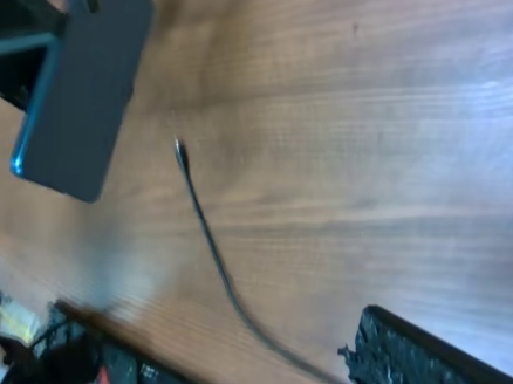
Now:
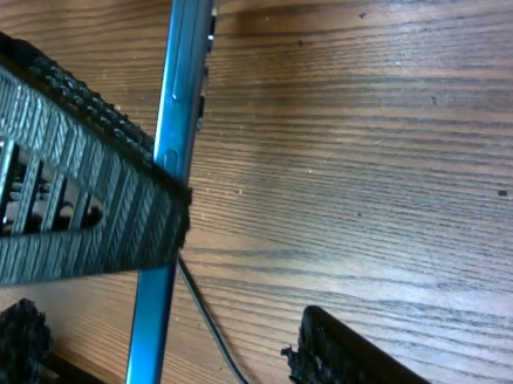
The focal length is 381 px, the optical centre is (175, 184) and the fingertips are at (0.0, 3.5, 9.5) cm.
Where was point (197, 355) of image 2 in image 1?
[209, 297]
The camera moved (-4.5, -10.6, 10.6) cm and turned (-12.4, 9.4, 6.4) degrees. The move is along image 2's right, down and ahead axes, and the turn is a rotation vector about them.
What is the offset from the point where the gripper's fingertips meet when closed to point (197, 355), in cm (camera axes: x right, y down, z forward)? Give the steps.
Match in image 1: (209, 297)
Lens distortion: small
Without the rotation = (209, 297) rotated by (12.4, -9.4, -6.4) degrees = (154, 210)
Parallax in y = 210 - 355 = -145 px
Pixels from centre = 210 - 184 = 26 px
Depth = (focal length * move down - pixels from centre * move ahead) / parallax = (381 * (-10.6) - 26 * 10.6) / (-145) = (-4038.6 - 275.6) / (-145) = -4314.2 / (-145) = 29.8 cm
Right of the camera = (x - centre x) * depth / focal length = (197 - 175) * 29.8 / 381 = 1.7 cm
Down from the camera = (y - centre y) * depth / focal length = (355 - 184) * 29.8 / 381 = 13.4 cm
Offset = (right, down, depth) - fingertips = (1.7, 13.4, 29.8) - (0.0, 3.5, 9.5) = (1.7, 9.9, 20.3) cm
Between the fingers? no
